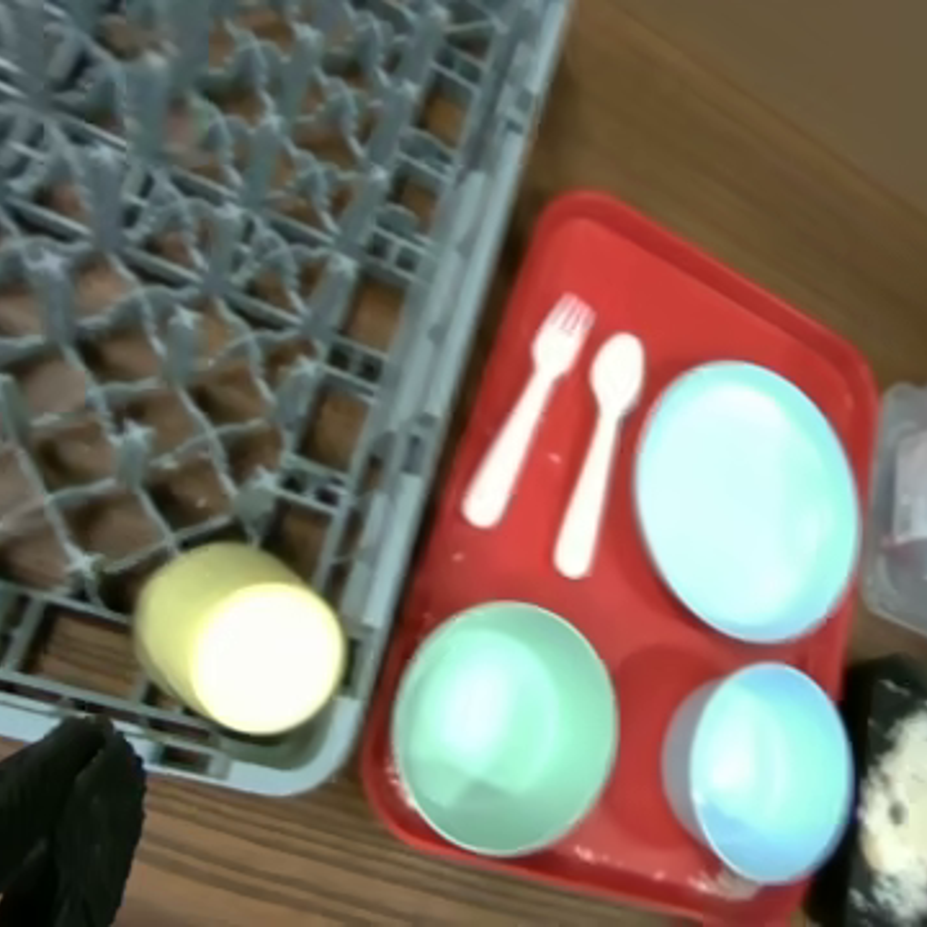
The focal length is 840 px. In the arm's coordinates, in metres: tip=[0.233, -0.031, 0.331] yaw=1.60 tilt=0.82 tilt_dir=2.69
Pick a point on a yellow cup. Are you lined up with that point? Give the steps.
Yellow cup: pixel (238, 632)
Where the gripper would land, going straight down: (237, 701)
Gap right in the picture ≈ -0.003 m
Gap up in the picture ≈ 0.025 m
Picture right, in the arm's axes = (cos(yaw), sin(yaw)) = (cos(1.60), sin(1.60)) = (-0.029, 1.000)
Picture up, in the arm's axes = (-sin(yaw), cos(yaw)) = (-1.000, -0.029)
Move = gap right × picture right + gap up × picture up = -0.003 × (-0.029, 1.000) + 0.025 × (-1.000, -0.029) = (-0.025, -0.004) m
Target = tip + move = (0.233, -0.031) + (-0.025, -0.004) = (0.208, -0.035) m
Length of the move = √((-0.025)² + (-0.004)²) = 0.025 m
Lined up (within 0.02 m)? 0.025 ≥ 0.02, so no
